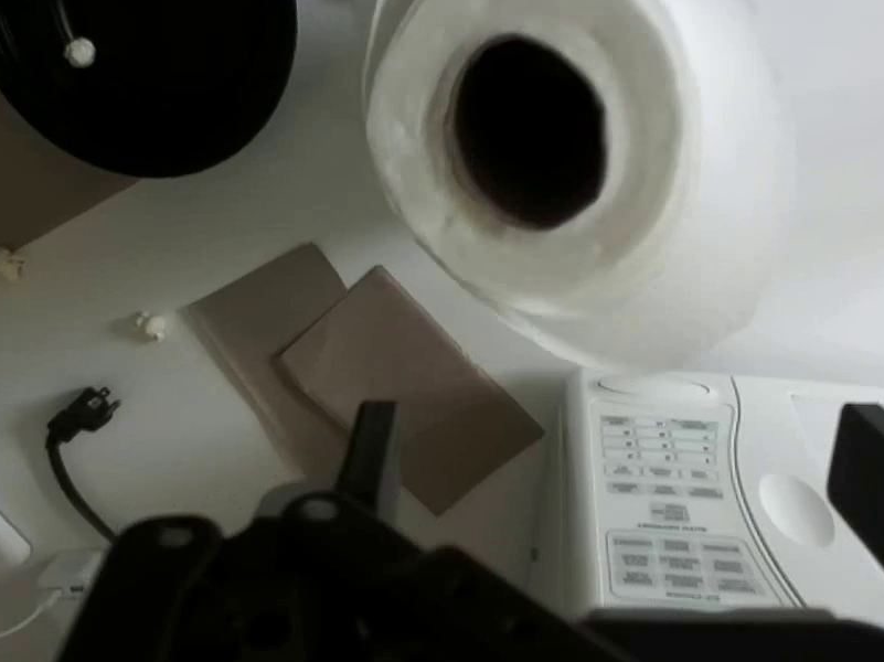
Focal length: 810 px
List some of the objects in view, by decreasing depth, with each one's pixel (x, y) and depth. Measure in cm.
white power adapter: [72, 574]; 62.8 cm
black power plug: [93, 408]; 56.9 cm
brown paper napkin: [458, 425]; 55.7 cm
brown paper napkin: [246, 323]; 54.4 cm

